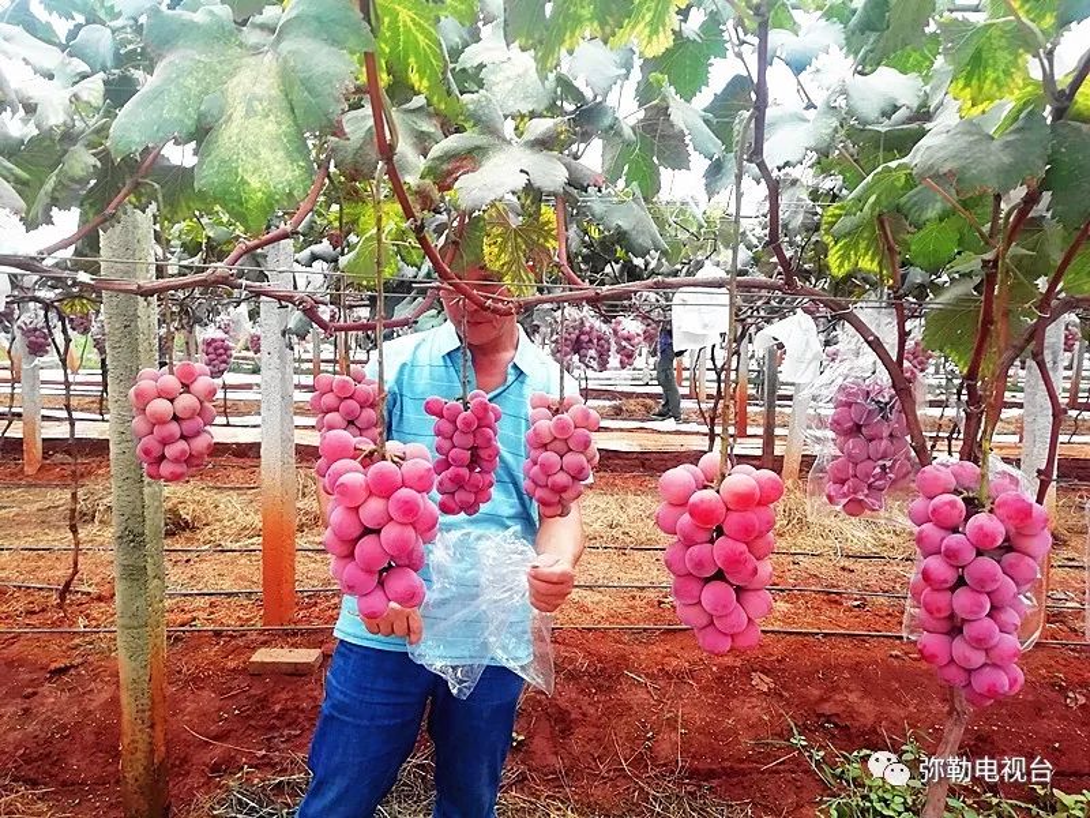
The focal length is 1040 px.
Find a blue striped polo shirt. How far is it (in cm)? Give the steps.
Pixel: (413, 426)
Edge pixels: (405, 649), (519, 327)
Size in pixels = √((519 − 405)² + (649 − 327)²) = 342 px
Physical size ≈ 61.7 cm
Distance = focal length × physical size ÷ size in pixels = 1040 × 61.7 ÷ 342 = 187.6 cm
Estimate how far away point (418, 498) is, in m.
1.176
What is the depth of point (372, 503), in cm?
117.2
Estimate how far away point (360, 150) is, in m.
1.376
